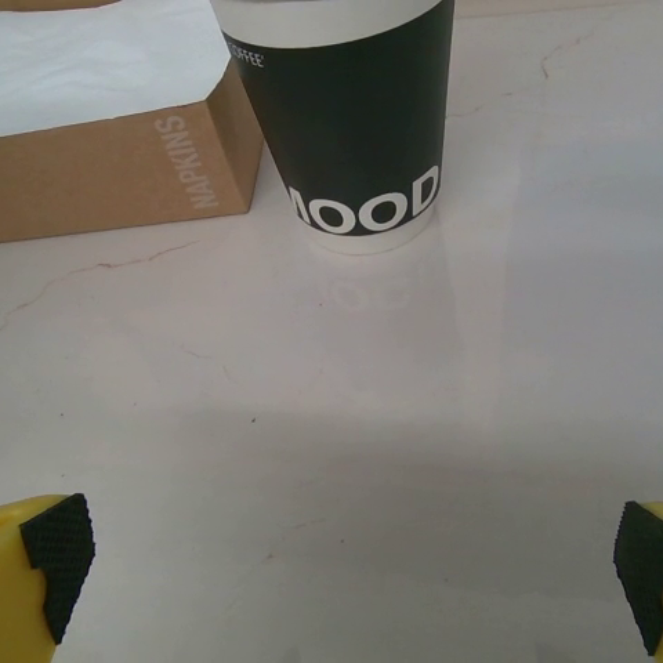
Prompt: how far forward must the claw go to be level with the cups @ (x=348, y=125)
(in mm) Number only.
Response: 121

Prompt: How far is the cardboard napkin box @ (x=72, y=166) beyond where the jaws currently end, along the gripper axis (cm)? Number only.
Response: 18.0

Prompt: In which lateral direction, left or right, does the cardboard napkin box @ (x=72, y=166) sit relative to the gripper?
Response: left

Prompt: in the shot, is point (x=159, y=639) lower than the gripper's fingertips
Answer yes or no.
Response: Yes

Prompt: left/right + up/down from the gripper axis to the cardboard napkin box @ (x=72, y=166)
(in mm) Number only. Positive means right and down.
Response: (-126, -30)

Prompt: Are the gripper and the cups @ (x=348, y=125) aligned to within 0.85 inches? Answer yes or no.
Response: No

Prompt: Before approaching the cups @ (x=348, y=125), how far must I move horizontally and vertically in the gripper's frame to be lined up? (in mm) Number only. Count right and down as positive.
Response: (-1, -53)

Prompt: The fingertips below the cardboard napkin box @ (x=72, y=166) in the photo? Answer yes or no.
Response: Yes

